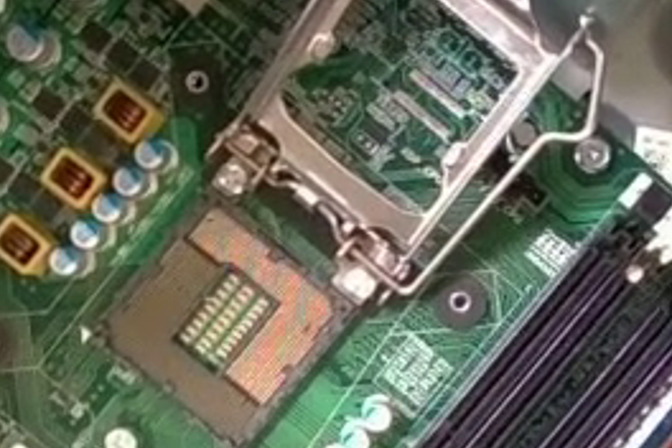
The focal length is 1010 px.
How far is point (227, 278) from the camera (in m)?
0.221
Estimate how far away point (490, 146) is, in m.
0.198
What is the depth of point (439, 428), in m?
0.219
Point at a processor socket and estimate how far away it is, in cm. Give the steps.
Pixel: (248, 291)
Edge pixels: (155, 267), (300, 383)
Span in the image = √((300 − 155)² + (383 − 267)²) = 186 px
Real span ≈ 4.0 cm
Distance = focal length × real span / span in the image = 1010 × 4.0 / 186 = 21.7 cm
